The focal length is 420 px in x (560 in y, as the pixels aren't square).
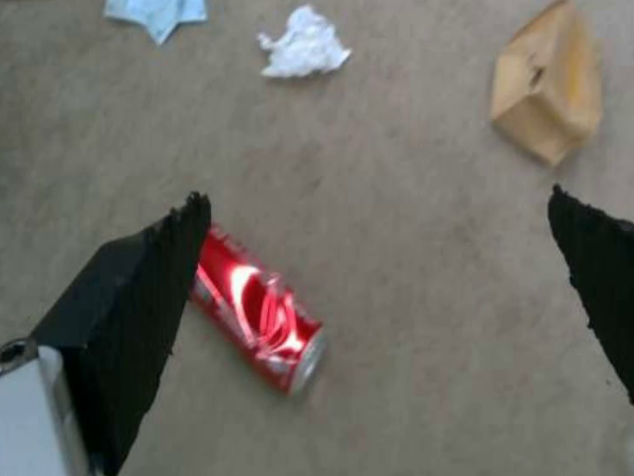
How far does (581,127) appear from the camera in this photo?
447mm

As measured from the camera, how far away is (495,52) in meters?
0.58

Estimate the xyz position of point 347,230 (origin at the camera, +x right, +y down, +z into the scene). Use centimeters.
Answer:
(3.6, -0.7, 46.9)

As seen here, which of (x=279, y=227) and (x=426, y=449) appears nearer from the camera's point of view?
(x=426, y=449)

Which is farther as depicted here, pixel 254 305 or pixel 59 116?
pixel 59 116

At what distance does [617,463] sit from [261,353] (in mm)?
347

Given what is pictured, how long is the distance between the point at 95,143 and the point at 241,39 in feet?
0.68

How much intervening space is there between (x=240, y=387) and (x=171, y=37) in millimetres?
366

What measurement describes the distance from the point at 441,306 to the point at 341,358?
11.5 centimetres

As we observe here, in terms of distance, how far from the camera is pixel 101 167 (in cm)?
49.0

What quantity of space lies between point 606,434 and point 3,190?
654 millimetres

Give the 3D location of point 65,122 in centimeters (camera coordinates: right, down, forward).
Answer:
(-29.6, -10.4, 51.2)

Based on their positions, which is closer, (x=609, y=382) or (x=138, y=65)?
(x=609, y=382)

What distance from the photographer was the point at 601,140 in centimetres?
52.5

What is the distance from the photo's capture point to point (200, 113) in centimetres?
52.2

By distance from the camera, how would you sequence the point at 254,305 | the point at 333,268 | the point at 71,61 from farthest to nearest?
the point at 71,61 > the point at 333,268 > the point at 254,305

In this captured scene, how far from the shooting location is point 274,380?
37.4cm

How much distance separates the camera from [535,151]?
1.630 feet

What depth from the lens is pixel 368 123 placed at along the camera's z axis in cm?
52.3

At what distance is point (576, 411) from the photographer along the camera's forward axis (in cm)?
40.4

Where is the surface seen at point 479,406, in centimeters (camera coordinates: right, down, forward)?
(16.0, 12.4, 40.5)

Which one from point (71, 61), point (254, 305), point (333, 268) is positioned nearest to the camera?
point (254, 305)

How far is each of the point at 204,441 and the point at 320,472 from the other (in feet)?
0.35
